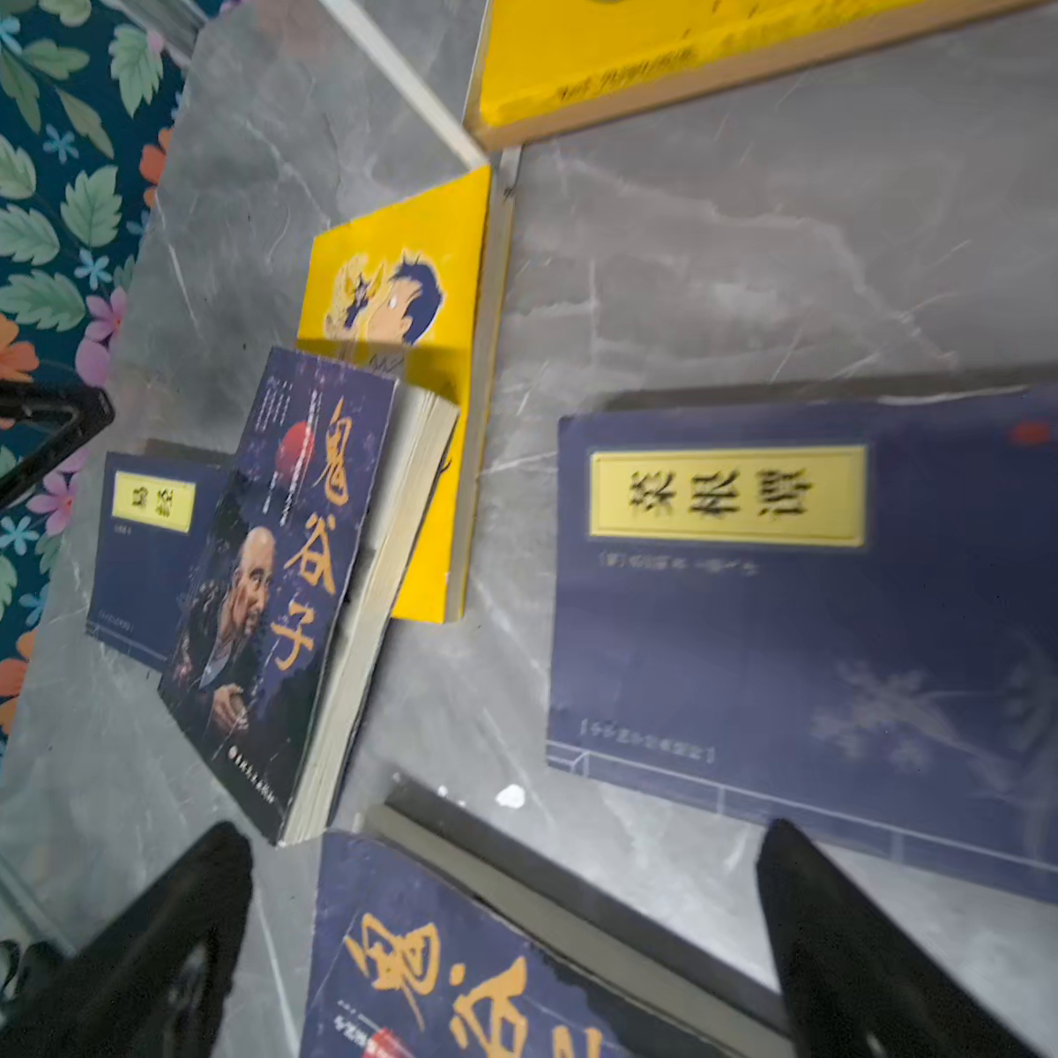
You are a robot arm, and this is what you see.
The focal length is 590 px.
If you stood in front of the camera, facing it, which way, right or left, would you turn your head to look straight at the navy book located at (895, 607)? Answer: left
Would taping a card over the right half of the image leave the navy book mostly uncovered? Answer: no
